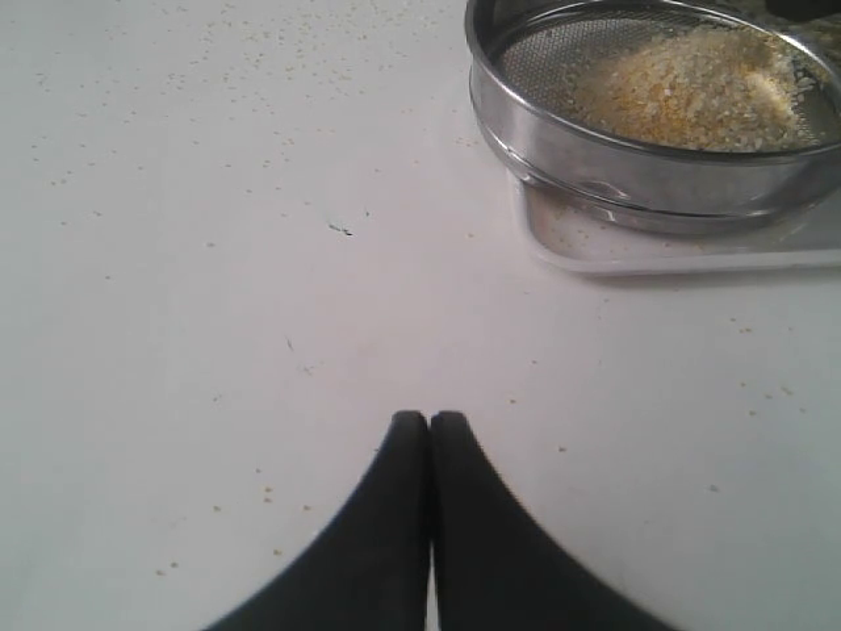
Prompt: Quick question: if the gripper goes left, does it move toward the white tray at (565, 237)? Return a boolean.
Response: false

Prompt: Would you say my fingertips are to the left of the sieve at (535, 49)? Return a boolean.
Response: true

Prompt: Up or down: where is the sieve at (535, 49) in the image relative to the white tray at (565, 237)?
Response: up

